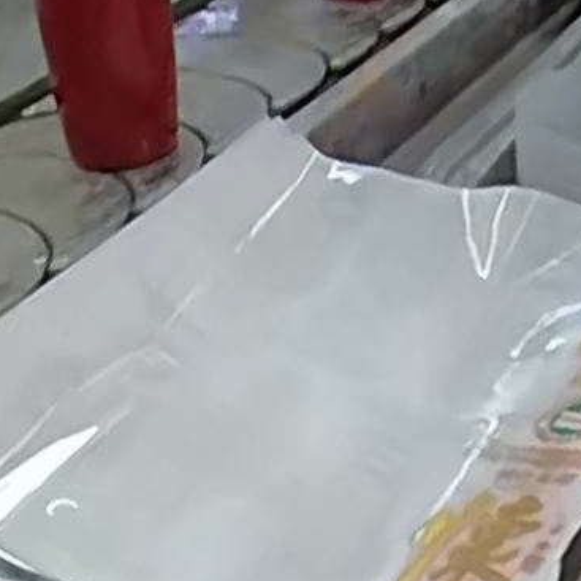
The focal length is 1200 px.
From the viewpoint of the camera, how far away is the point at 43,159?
2.628 ft

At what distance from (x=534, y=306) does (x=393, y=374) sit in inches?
3.68

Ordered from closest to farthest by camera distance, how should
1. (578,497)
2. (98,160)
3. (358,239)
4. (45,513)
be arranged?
(578,497)
(45,513)
(358,239)
(98,160)

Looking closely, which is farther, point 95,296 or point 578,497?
point 95,296

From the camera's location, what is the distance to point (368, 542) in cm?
51.2

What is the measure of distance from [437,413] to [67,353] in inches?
7.29

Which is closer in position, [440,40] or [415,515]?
[415,515]

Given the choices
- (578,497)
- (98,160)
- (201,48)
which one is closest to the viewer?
(578,497)

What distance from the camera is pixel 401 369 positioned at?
0.60 meters

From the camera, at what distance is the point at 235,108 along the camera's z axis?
0.84 meters

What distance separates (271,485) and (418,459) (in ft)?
0.22

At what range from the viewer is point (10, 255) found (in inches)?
27.35

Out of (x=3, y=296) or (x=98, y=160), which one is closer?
(x=3, y=296)

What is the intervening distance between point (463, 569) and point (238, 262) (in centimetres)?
25.2

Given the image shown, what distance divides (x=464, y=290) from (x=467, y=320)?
0.02 m

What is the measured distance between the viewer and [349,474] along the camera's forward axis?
21.43 inches

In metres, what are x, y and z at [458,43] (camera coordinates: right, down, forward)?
(0.132, -0.195, 0.958)

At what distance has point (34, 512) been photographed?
528 mm

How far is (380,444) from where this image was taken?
561 mm

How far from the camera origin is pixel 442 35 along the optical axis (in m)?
0.93

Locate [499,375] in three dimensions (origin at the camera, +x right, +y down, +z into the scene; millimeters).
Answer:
(101, 41, 594)

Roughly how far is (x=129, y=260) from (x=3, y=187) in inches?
6.25

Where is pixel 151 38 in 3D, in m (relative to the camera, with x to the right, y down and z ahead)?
(-0.090, -0.162, 0.766)
